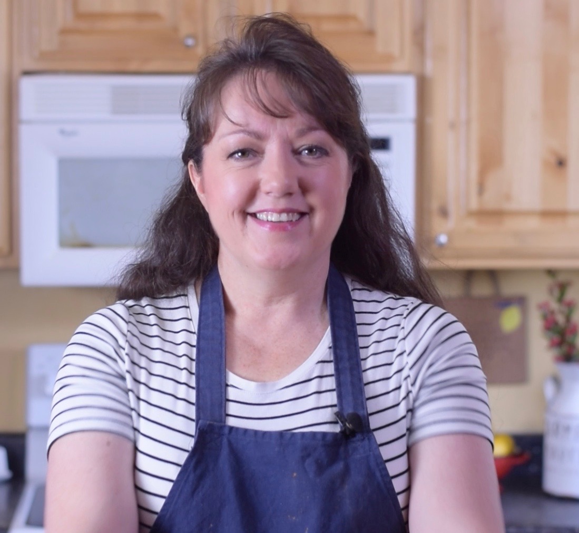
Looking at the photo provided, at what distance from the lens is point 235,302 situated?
115 centimetres

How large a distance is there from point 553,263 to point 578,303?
0.45 meters

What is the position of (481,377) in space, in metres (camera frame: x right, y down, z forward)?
(0.25, 0.14, 1.09)

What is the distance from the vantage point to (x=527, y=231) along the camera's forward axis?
2.08 meters

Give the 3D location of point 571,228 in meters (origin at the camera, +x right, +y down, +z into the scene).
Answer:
(0.69, -0.09, 2.08)

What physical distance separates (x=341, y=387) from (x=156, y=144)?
1048 mm

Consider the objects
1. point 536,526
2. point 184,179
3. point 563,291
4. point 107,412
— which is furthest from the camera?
point 563,291

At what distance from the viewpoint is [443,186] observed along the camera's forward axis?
207cm

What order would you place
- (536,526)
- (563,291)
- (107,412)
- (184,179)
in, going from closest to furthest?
(107,412) < (184,179) < (536,526) < (563,291)

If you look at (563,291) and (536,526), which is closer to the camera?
(536,526)

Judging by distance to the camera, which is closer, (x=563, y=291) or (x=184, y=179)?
(x=184, y=179)

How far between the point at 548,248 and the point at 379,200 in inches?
39.3

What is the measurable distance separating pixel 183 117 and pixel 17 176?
0.90 meters

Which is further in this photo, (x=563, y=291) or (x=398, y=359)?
(x=563, y=291)

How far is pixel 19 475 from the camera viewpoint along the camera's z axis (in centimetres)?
237

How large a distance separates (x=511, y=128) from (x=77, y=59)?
1049 mm

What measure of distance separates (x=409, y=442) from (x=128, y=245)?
1.10m

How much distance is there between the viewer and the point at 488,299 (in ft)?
8.07

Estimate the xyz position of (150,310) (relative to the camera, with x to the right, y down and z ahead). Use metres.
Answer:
(-0.18, 0.06, 1.13)

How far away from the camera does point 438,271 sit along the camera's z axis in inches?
90.4

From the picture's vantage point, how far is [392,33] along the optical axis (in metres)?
2.03

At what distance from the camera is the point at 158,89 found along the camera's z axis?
1966 mm

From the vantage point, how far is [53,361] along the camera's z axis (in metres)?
2.36
